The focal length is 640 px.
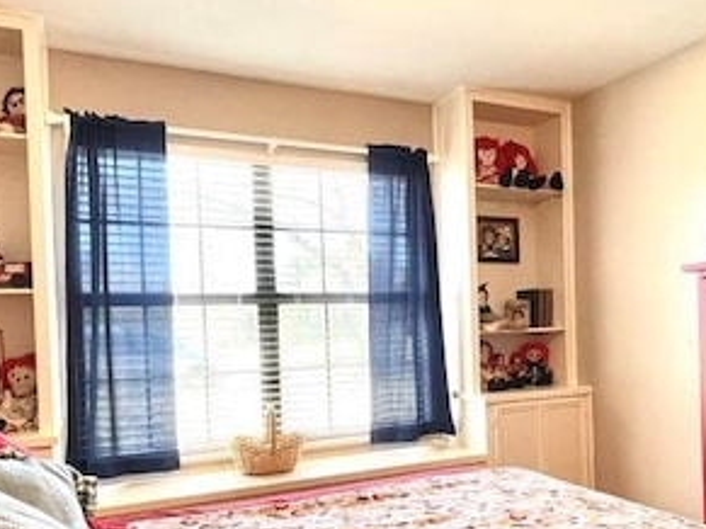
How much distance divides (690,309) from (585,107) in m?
1.35

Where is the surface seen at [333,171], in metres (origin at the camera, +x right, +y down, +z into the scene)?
(-0.08, -0.47, 3.49)

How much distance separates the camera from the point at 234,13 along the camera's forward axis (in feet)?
8.93

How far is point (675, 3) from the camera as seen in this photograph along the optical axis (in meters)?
2.58

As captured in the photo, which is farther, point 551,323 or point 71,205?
point 551,323

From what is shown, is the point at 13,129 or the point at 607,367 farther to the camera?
the point at 607,367

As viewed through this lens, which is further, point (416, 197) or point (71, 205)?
point (416, 197)

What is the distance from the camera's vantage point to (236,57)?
3141mm

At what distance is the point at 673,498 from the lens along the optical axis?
2.89m

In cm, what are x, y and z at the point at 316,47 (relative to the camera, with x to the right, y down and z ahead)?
(-14, -94, 301)

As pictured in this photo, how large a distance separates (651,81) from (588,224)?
80cm

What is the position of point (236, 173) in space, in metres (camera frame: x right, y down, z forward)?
(-0.56, -0.43, 3.37)

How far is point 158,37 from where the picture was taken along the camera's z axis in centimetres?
296

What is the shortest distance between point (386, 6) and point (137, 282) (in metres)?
1.62

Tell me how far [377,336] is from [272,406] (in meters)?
0.66

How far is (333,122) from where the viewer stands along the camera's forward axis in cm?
354

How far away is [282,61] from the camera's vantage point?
318 cm

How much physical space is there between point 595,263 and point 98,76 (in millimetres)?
2667

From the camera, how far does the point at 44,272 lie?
268 centimetres

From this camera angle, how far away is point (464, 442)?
333 cm

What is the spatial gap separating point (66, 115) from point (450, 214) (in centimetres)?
189
